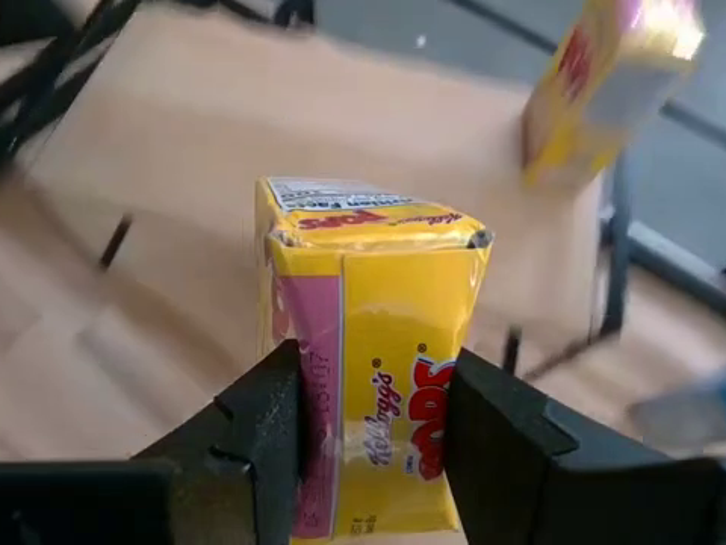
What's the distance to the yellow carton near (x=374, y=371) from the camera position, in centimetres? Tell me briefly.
I'd say 8.9 cm.
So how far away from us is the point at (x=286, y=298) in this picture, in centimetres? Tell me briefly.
I'd say 8.8 cm.
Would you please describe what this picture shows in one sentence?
A black gripper holds a small yellow Kellogg's Pops cereal box above a pale wooden surface, with a similar yellow box blurred in the background.
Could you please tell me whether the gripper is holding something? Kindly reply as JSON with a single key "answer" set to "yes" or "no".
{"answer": "yes"}
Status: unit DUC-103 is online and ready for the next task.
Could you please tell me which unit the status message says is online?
Unit DUC-103
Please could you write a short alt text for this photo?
A small yellow Kellogg's Pops box held between black gripper fingers.
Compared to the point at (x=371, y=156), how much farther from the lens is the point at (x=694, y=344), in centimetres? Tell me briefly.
Around 11.8 cm deeper.
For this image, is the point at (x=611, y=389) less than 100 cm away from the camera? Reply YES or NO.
YES
